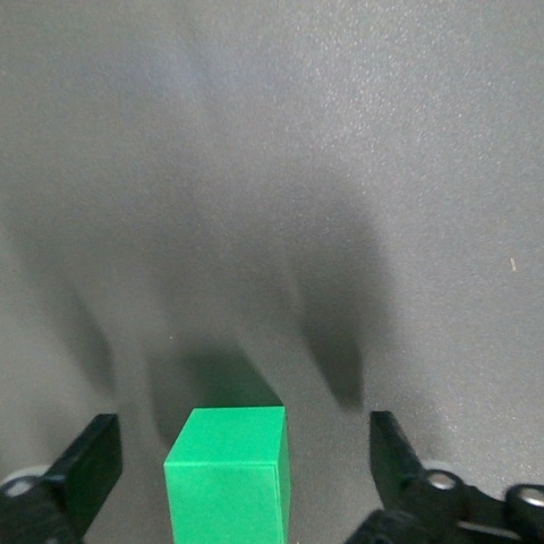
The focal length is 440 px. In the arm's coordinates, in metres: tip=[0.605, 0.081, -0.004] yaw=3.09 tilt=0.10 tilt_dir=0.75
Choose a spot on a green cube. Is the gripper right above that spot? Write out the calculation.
Green cube: pixel (228, 474)
Where the gripper would land: (246, 442)
Error right in the image ≈ 0.000 m
Error up in the image ≈ 0.012 m (as if seen from straight overhead; perspective puts the point's pixel below the landing spot)
Image right, in the arm's axes = (cos(yaw), sin(yaw)) = (cos(3.09), sin(3.09)) = (-0.999, 0.052)
Image up, in the arm's axes = (-sin(yaw), cos(yaw)) = (-0.052, -0.999)
Move = error right * image right + error up * image up = 0.000 * (-0.999, 0.052) + 0.012 * (-0.052, -0.999) = (-0.001, -0.012) m
New position = tip + move = (0.605, 0.081) + (-0.001, -0.012) = (0.604, 0.069) m
Distance to move = sqrt((-0.001)^2 + (-0.012)^2) = 0.012 m
Lined up (within 0.02 m)? 0.012 < 0.02, so yes
